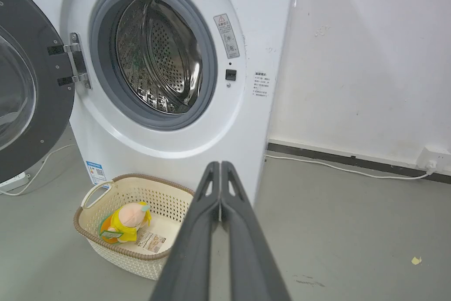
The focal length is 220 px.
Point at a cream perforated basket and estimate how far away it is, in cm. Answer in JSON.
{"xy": [133, 188], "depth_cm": 69.5}
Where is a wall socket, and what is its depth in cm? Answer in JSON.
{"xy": [434, 153], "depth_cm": 84.4}
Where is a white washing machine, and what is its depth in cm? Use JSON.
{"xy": [158, 67], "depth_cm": 83.0}
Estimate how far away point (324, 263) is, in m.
0.614
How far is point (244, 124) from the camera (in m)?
0.484
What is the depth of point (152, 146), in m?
0.633
